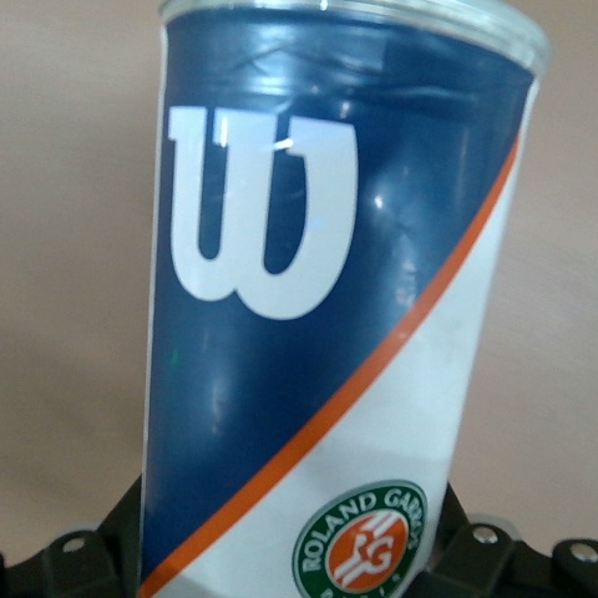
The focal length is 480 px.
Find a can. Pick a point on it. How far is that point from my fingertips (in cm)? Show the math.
Where the fingertips would meet: at (294, 476), depth ≈ 16.4 cm
Can: at (340, 136), depth ≈ 8.0 cm
Forward = object depth - fingertip depth = 8.0 - 16.4 = -8.4 cm
Right of the fingertips ≈ 1.3 cm
Down from the fingertips ≈ -8.7 cm
Total distance = √(forward² + right² + down²) = √((-8.4)² + 1.3² + (-8.7)²) = 12.2 cm
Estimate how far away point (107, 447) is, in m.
0.29
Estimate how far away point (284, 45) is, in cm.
7.8
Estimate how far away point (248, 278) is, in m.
0.09
